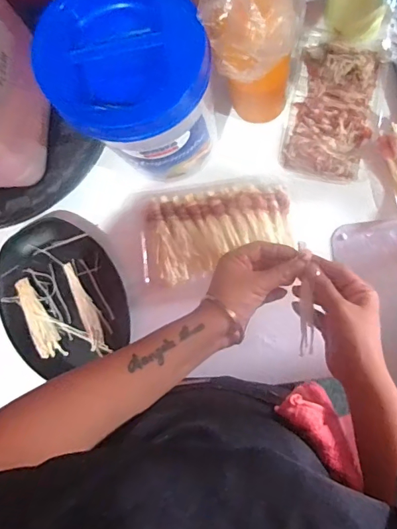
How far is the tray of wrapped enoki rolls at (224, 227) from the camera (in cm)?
59.4
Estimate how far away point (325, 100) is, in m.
0.590
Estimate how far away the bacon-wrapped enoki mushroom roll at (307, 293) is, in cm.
46.1
